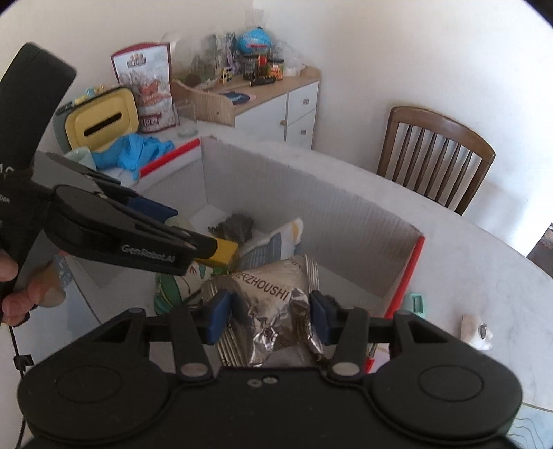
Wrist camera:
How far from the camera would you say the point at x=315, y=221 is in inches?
approx. 10.6 inches
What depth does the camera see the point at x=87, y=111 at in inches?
approx. 15.0 inches
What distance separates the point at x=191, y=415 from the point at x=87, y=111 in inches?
approx. 22.6 inches
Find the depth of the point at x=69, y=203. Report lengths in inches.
approx. 3.4 inches
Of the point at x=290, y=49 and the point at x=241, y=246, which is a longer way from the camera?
the point at x=290, y=49
